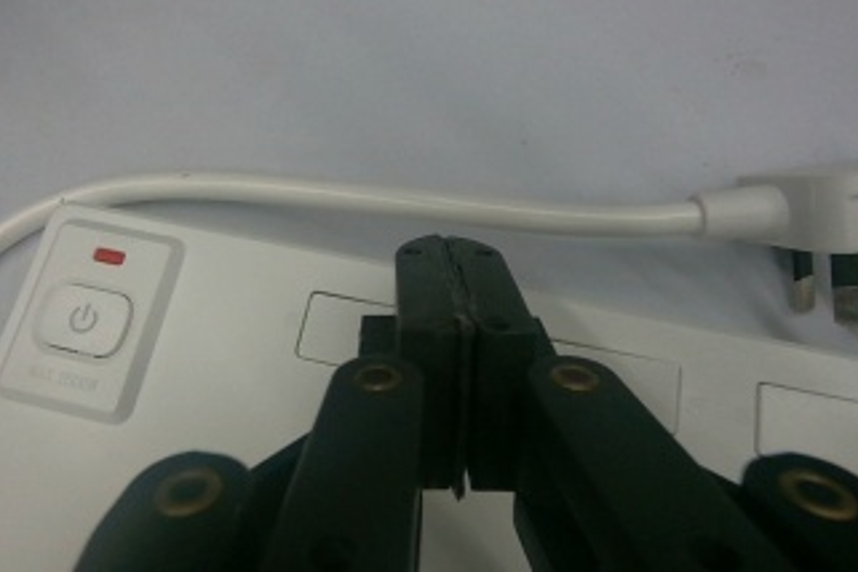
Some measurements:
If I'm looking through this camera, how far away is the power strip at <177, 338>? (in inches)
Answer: Somewhere near 4.6 in.
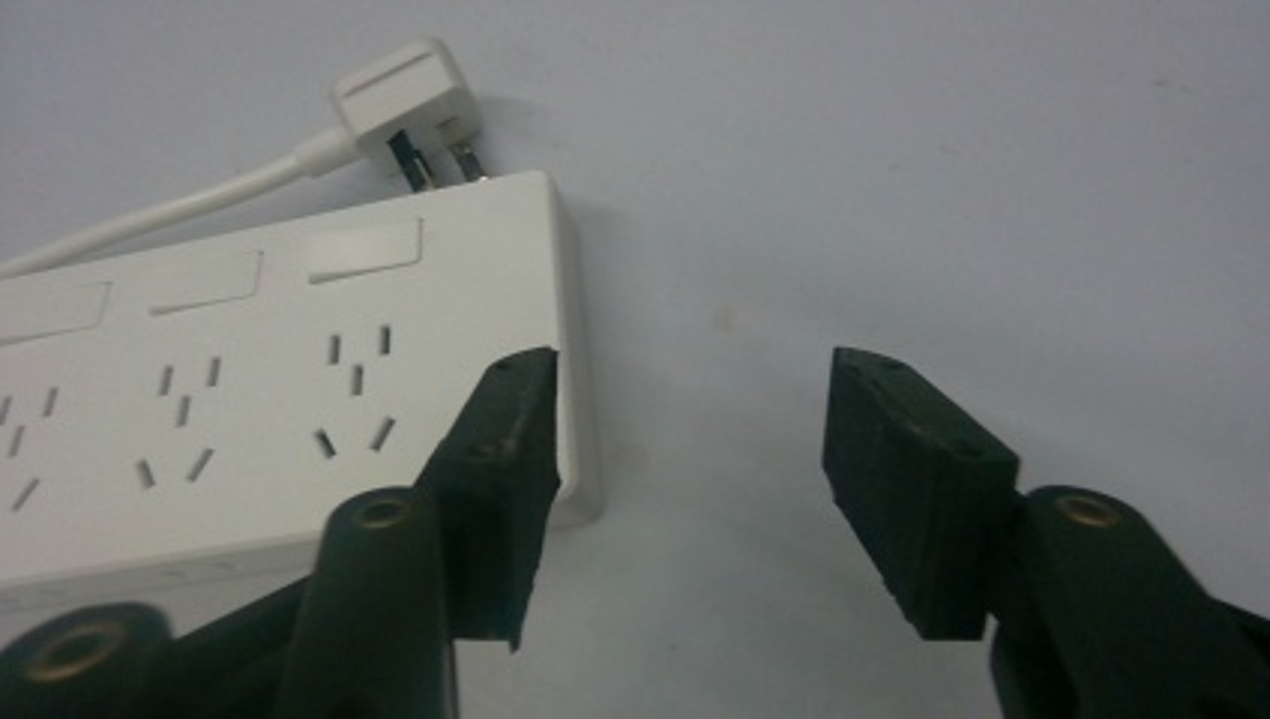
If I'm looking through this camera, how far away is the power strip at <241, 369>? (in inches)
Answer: Somewhere near 6.1 in.
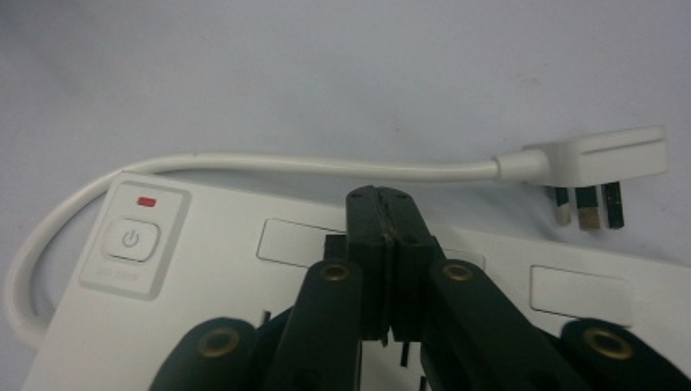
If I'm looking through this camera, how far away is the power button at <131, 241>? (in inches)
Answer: Somewhere near 4.7 in.
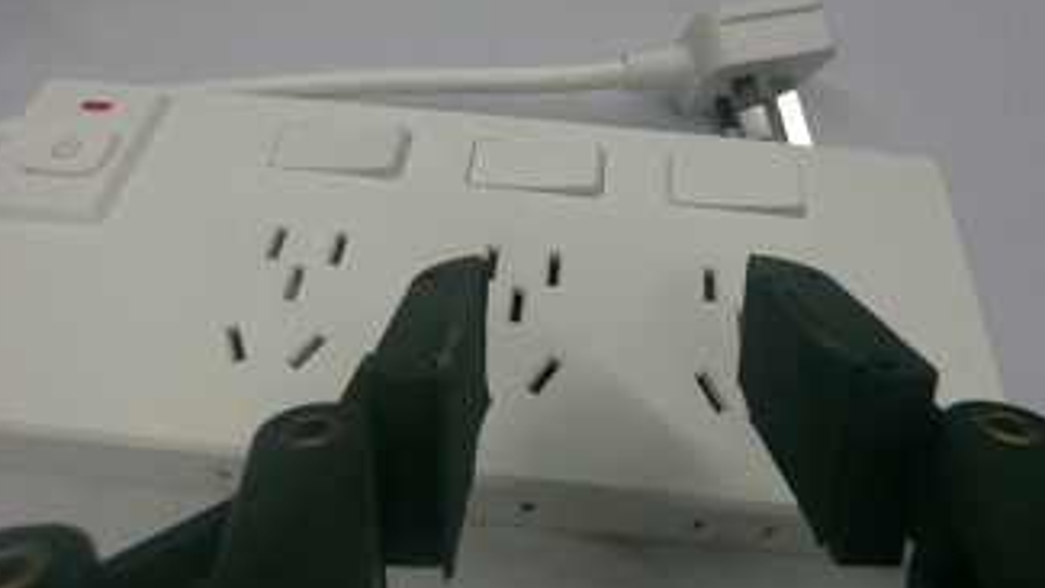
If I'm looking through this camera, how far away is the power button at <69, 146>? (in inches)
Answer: Somewhere near 5.9 in.
